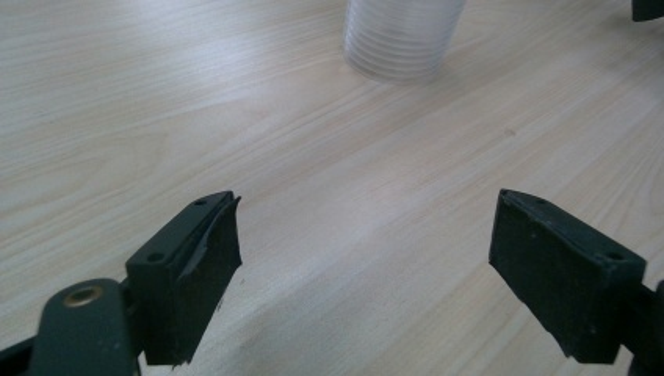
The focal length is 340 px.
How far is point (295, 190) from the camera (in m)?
0.166
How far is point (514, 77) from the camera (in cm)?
24.1
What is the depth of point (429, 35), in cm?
19.9
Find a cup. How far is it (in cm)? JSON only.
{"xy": [400, 30], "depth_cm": 19.6}
